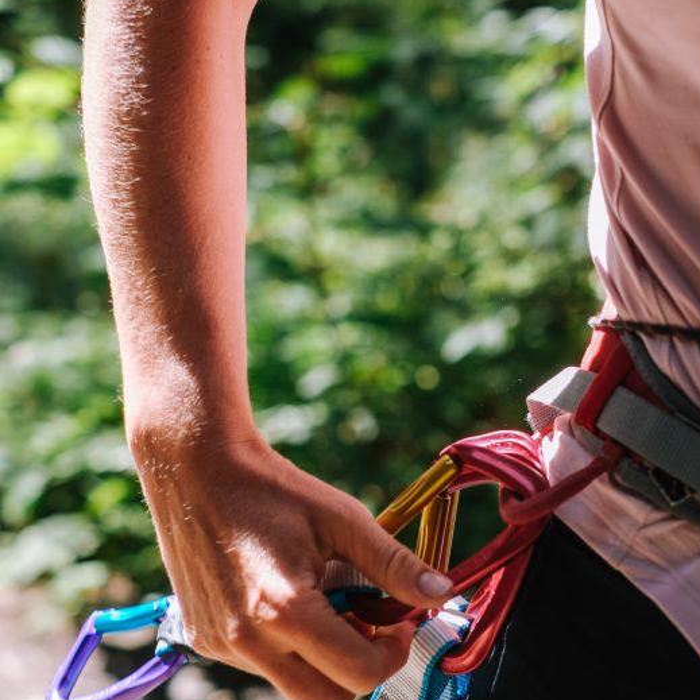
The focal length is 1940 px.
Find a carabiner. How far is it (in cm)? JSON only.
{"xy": [486, 560], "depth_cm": 76.1}
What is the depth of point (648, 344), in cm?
76.7
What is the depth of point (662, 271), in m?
0.75
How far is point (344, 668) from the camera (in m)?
0.70
